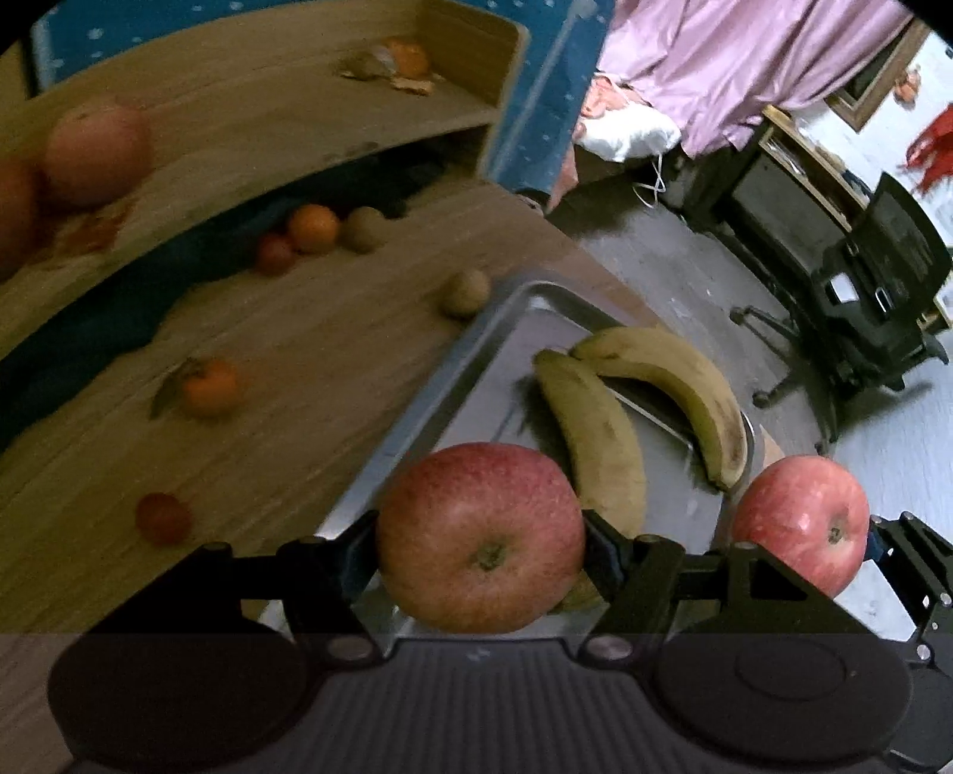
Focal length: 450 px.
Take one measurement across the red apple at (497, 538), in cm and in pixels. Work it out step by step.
Real span: about 5.9 cm
Edge pixels: (377, 538), (584, 538)
Apparent span = 584 - 377 = 207 px
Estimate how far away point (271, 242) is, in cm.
23.1
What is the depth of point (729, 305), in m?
1.615
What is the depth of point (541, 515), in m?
0.119
